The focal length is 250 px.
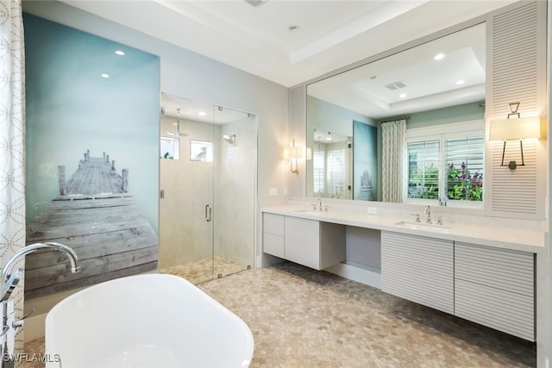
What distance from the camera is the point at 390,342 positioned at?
2023 mm

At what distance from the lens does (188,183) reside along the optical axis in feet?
10.5

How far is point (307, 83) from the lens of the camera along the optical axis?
3.85 metres

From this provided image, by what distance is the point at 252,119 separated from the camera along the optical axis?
3.70 metres

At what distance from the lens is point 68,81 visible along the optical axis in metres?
2.20

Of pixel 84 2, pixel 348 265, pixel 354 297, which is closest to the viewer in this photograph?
pixel 84 2

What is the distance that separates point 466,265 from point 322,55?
266 cm

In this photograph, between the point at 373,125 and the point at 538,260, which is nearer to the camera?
the point at 538,260

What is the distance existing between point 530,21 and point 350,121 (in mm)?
1718

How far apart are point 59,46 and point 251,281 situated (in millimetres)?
3109

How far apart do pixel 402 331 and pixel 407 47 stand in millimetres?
2877

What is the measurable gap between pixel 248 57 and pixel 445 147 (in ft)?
8.16

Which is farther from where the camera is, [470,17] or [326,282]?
[326,282]

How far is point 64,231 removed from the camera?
7.22 ft

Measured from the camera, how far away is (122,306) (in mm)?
1876

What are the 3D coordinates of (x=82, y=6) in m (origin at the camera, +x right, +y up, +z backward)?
(-1.74, 1.60, -2.24)

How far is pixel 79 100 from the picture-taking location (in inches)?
88.7

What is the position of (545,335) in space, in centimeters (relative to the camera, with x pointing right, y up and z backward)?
(174, -98, -161)

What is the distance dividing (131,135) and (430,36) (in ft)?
10.7

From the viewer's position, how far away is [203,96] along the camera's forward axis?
3.13 m

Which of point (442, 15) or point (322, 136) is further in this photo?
point (322, 136)

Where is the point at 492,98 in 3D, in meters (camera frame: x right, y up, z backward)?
(1.96, 0.77, -2.24)

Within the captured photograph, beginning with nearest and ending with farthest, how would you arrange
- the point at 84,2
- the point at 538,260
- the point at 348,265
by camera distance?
1. the point at 538,260
2. the point at 84,2
3. the point at 348,265
